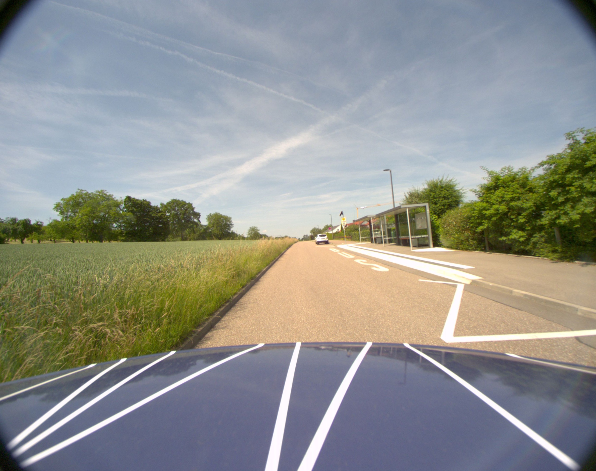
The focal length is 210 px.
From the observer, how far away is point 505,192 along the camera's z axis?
7.76 meters

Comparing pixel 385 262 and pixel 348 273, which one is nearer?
pixel 348 273

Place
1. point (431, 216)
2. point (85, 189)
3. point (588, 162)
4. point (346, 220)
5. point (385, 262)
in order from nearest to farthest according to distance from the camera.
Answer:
1. point (588, 162)
2. point (385, 262)
3. point (431, 216)
4. point (346, 220)
5. point (85, 189)

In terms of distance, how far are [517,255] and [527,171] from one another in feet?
11.0

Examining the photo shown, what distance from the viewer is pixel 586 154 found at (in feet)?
16.5

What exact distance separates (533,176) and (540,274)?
4229 millimetres

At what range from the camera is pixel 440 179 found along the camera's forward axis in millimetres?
13322

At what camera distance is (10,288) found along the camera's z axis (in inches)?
144

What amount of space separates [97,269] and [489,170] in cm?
1415

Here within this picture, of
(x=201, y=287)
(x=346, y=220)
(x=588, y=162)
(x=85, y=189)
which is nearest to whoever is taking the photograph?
(x=201, y=287)

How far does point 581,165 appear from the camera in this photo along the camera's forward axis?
5.23 meters

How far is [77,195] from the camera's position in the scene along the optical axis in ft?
160

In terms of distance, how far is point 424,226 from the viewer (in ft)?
41.8

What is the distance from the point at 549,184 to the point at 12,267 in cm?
1675

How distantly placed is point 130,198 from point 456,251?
2760 inches

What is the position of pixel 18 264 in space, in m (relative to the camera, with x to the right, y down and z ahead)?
(-10.80, 1.02, 8.04)

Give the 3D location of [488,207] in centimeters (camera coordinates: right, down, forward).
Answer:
(712, -114, 785)

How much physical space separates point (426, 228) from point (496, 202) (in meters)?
4.68

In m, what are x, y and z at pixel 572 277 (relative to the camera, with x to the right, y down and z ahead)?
(6.69, 0.97, 5.12)

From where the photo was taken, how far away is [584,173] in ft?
17.2

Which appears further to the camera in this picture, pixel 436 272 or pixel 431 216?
pixel 431 216

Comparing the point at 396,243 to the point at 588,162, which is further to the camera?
the point at 396,243

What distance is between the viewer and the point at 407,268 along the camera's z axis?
843cm
